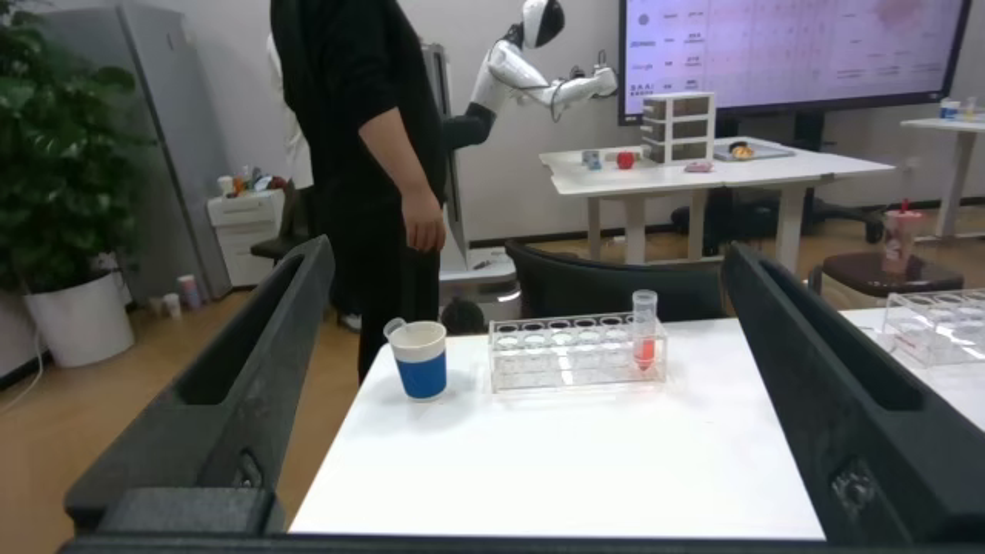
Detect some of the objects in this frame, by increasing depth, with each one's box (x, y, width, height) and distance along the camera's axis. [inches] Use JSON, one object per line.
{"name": "clear plastic test tube", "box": [633, 291, 26, 80], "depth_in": 25.0}
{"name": "blue and white paper cup", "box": [385, 319, 63, 81], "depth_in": 25.1}
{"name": "clear test tube rack", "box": [489, 314, 179, 78], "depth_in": 26.8}
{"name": "clear test tube rack", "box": [883, 289, 102, 79], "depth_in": 26.8}
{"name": "black chair", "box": [506, 242, 220, 81], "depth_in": 38.3}
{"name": "brown round stool", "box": [819, 252, 146, 59], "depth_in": 59.2}
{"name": "white drawer organizer", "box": [640, 92, 77, 73], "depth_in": 82.7}
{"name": "potted green plant", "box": [0, 0, 140, 366], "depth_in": 86.8}
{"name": "black chair", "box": [251, 183, 66, 82], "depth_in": 106.5}
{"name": "large display screen", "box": [620, 0, 348, 125], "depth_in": 110.5}
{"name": "gray refrigerator", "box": [45, 2, 186, 300], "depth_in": 114.4}
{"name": "white cabinet", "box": [208, 191, 77, 95], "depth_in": 121.7}
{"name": "black chair", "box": [671, 189, 214, 68], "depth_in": 124.9}

